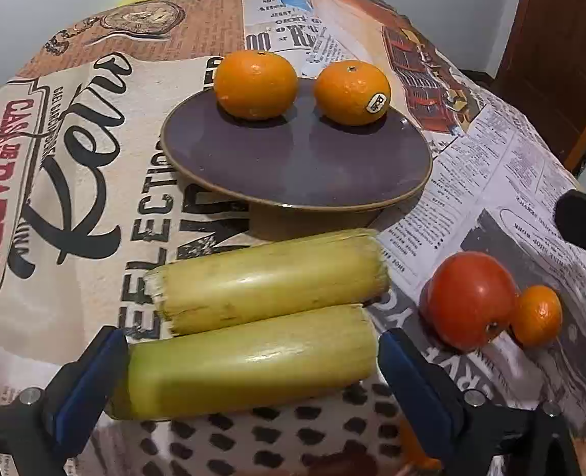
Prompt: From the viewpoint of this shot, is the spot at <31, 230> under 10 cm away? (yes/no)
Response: no

